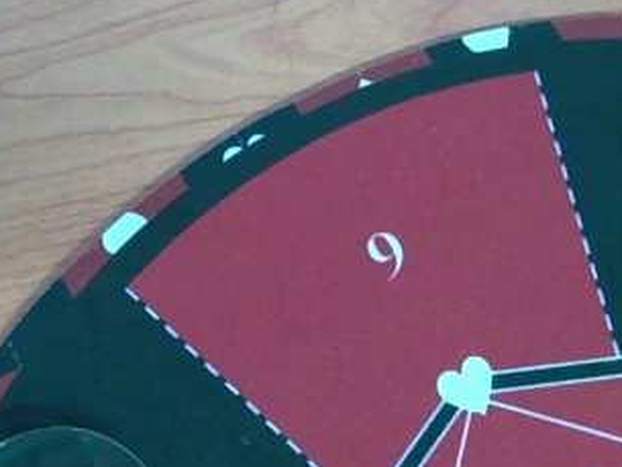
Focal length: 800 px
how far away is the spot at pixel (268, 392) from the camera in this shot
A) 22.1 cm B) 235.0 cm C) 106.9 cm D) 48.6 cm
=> A) 22.1 cm
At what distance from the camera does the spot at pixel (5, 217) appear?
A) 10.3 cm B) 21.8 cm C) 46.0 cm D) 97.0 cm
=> B) 21.8 cm
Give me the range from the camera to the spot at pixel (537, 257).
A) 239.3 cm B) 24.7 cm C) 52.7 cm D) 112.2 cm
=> B) 24.7 cm
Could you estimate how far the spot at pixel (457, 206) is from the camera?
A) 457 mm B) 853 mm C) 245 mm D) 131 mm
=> C) 245 mm
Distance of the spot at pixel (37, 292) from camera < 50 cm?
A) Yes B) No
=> A) Yes
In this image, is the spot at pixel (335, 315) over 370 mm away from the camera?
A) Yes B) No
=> B) No
